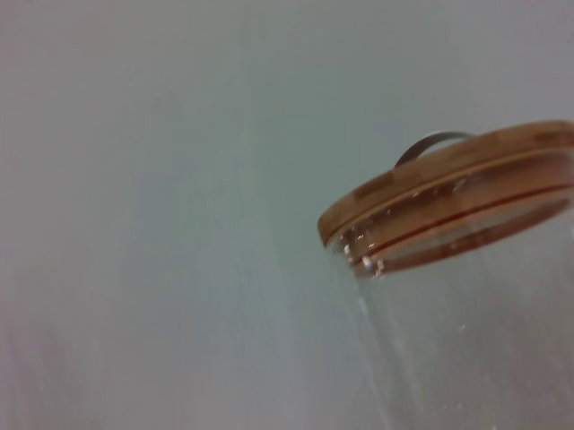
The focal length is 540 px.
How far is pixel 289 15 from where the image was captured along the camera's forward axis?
1.559ft

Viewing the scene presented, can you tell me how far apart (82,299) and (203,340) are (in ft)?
0.570

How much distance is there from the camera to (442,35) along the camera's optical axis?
0.412 metres

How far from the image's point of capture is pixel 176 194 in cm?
54.2

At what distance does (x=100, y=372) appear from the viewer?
23.20 inches

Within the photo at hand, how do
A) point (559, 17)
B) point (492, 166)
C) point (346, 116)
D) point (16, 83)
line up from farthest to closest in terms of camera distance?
1. point (16, 83)
2. point (346, 116)
3. point (559, 17)
4. point (492, 166)

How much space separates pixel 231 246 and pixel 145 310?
12.3 cm

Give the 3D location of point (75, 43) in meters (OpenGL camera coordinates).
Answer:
(-0.238, 0.190, -0.601)

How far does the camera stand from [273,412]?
18.80 inches

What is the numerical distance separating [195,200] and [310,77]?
163mm

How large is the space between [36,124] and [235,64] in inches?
11.19

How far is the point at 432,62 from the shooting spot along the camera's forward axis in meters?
0.417

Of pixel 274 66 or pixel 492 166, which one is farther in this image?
pixel 274 66

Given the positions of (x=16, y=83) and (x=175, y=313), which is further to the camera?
(x=16, y=83)

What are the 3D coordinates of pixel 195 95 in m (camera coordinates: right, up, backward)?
(-0.094, 0.118, -0.528)

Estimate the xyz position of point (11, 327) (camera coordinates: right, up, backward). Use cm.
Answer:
(-33.9, -13.4, -65.9)

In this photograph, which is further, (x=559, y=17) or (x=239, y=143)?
(x=239, y=143)

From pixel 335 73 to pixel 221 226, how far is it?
6.84 inches

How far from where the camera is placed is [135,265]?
0.562 meters

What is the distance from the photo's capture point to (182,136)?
53.8 cm

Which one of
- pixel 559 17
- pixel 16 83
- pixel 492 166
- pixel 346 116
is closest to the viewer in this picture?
pixel 492 166

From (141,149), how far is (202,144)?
0.259ft

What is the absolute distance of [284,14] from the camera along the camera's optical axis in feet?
1.565
